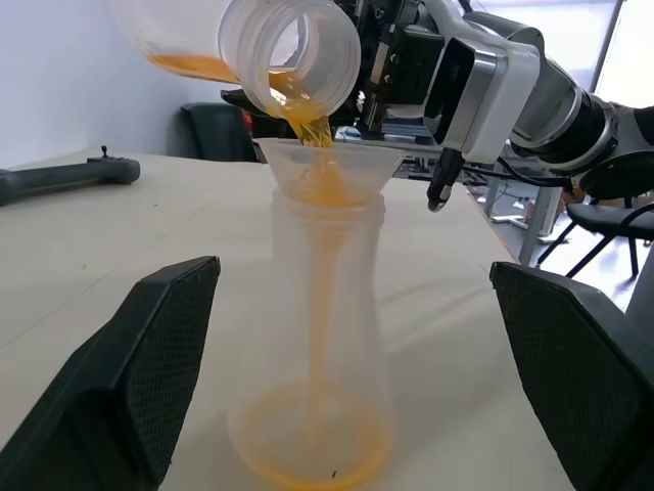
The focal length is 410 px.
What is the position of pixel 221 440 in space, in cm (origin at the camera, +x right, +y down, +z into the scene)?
(-5.3, 9.7, 20.1)

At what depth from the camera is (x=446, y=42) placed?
0.562 feet

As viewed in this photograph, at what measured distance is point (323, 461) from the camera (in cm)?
19.6

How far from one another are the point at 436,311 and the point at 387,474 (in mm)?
170

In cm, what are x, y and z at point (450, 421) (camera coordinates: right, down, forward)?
(6.9, 9.9, 22.7)

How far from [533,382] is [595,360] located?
0.020 m

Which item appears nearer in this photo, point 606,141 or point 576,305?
point 576,305

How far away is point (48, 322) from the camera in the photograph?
0.936ft

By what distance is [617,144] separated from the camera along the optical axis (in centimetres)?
30.1

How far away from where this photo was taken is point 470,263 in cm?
44.5

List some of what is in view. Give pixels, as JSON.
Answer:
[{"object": "funnel", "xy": [329, 165]}]

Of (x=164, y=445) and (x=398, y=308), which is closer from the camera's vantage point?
(x=164, y=445)

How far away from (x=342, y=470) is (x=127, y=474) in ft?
0.506

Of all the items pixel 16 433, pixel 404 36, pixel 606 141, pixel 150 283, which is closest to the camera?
pixel 16 433

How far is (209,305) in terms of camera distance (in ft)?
0.312

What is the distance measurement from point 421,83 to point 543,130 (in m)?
0.157

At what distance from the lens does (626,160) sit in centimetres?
30.2

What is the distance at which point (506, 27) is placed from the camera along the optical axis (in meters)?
0.226
